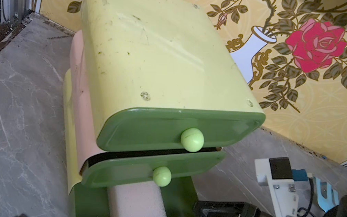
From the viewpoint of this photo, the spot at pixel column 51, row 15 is 52.6 cm away.
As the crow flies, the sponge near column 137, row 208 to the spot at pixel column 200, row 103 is 16.3 cm.
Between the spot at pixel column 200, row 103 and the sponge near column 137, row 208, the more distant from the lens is the sponge near column 137, row 208.
